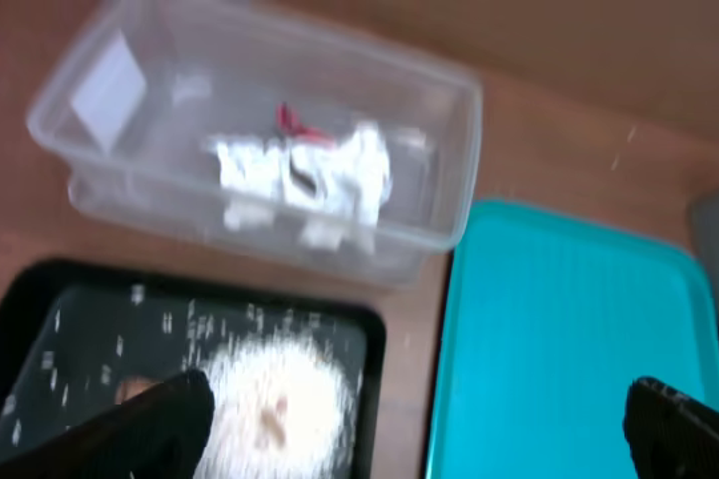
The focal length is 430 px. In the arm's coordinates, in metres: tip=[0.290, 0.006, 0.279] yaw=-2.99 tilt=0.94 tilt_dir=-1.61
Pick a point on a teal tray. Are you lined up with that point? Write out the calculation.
Teal tray: at (581, 312)
Spot straight below the gripper: (324, 435)
Error right in the picture ≈ 0.255 m
Error up in the picture ≈ 0.125 m
Picture right, in the arm's axes = (cos(yaw), sin(yaw)) = (cos(-2.99), sin(-2.99)) = (-0.989, -0.151)
Picture up, in the arm's axes = (-sin(yaw), cos(yaw)) = (0.151, -0.989)
Move = error right * picture right + error up * picture up = 0.255 * (-0.989, -0.151) + 0.125 * (0.151, -0.989) = (-0.233, -0.162) m
Goal = tip + move = (0.290, 0.006) + (-0.233, -0.162) = (0.057, -0.156) m
Length of the move = sqrt((-0.233)^2 + (-0.162)^2) = 0.284 m
Lined up (within 0.02 m)? 0.284 >= 0.02, so no
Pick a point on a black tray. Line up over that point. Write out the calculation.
Black tray: at (77, 294)
Spot straight below the gripper: (324, 435)
Error right in the picture ≈ -0.205 m
Error up in the picture ≈ 0.098 m
Picture right, in the arm's axes = (cos(yaw), sin(yaw)) = (cos(-2.99), sin(-2.99)) = (-0.989, -0.151)
Picture up, in the arm's axes = (-sin(yaw), cos(yaw)) = (0.151, -0.989)
Move = error right * picture right + error up * picture up = -0.205 * (-0.989, -0.151) + 0.098 * (0.151, -0.989) = (0.218, -0.066) m
Goal = tip + move = (0.290, 0.006) + (0.218, -0.066) = (0.508, -0.060) m
Length of the move = sqrt(0.218^2 + (-0.066)^2) = 0.228 m
Lined up already (within 0.02 m)? 0.228 >= 0.02, so no
